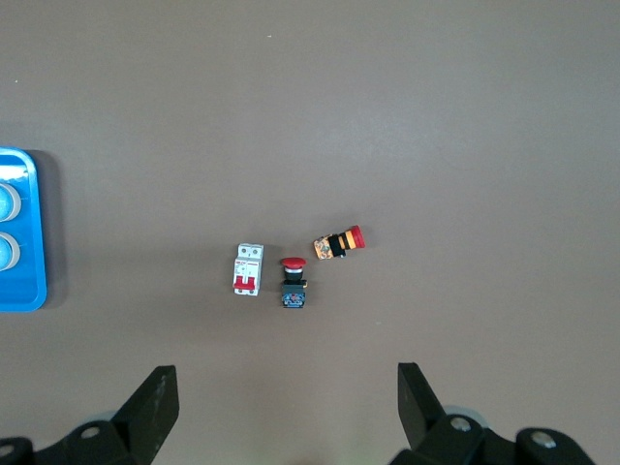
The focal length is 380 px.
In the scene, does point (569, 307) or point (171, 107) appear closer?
point (171, 107)

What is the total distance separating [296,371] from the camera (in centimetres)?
64.7

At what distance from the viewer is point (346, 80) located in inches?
22.99

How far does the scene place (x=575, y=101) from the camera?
0.584 m

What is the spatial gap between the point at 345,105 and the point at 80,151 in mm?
431

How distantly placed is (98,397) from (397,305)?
1.799 ft

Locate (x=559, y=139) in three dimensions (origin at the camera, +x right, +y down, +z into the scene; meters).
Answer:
(0.394, -0.152, 0.592)

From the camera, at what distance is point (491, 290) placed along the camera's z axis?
2.054ft

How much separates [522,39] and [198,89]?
0.510 metres

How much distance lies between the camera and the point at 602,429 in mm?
658

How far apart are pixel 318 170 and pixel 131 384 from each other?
493 mm

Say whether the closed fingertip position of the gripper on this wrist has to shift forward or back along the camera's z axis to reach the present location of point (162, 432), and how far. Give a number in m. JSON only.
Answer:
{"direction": "back", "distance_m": 0.029}

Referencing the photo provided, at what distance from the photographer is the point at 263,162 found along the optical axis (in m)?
0.600

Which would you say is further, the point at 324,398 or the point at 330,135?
the point at 324,398

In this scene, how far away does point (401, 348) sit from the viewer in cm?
64.0

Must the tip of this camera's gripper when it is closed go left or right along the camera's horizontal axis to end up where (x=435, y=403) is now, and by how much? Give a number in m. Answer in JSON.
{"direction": "right", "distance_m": 0.050}

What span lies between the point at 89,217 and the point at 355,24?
526 mm

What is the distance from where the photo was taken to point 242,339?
0.639 meters

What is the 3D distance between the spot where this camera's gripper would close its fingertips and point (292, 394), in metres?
0.537

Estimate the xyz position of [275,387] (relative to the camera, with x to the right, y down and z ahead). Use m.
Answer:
(-0.064, 0.266, 0.651)

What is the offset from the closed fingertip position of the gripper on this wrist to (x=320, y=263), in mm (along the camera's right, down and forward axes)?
(24, -10, 458)

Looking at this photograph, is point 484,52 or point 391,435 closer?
point 484,52

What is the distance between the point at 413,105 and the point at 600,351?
529 millimetres

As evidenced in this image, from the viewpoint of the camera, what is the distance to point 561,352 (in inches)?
25.18

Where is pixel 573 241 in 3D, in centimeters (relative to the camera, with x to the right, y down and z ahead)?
(43.1, 1.3, 61.4)
